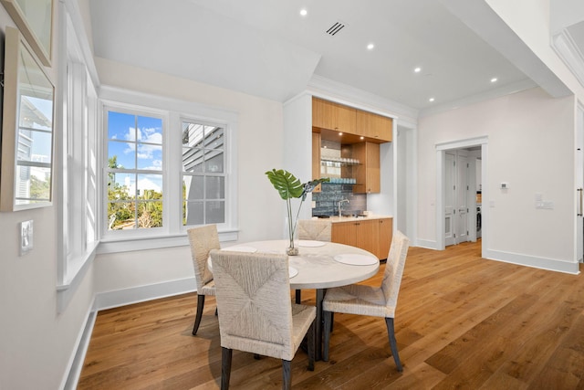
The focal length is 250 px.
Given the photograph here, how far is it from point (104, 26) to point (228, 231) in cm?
257

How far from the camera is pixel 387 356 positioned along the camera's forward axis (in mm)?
1934

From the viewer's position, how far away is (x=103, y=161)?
9.21 feet

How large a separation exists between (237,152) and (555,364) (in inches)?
145

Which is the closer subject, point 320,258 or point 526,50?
point 320,258

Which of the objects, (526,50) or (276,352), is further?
(526,50)

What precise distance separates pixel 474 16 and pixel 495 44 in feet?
2.19

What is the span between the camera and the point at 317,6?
8.76 ft

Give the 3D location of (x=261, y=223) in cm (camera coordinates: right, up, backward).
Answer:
(-45, -42, -378)

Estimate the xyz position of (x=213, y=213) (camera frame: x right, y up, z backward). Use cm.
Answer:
(-109, -25, -354)

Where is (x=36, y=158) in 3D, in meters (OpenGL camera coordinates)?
(-1.08, 0.15, -1.08)

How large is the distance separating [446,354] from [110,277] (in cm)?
327

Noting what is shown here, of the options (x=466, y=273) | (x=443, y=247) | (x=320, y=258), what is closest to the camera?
(x=320, y=258)

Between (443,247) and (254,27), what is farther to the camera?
(443,247)

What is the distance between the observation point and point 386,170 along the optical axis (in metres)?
4.96

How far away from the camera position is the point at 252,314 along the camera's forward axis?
1366 millimetres

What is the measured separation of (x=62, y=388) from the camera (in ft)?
4.82

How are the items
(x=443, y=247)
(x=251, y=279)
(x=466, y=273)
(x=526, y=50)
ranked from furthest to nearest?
(x=443, y=247)
(x=466, y=273)
(x=526, y=50)
(x=251, y=279)

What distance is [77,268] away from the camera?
71.8 inches

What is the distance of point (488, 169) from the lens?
191 inches

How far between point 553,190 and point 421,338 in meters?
3.88

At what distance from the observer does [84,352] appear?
196 cm

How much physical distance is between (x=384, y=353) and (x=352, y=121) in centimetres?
342
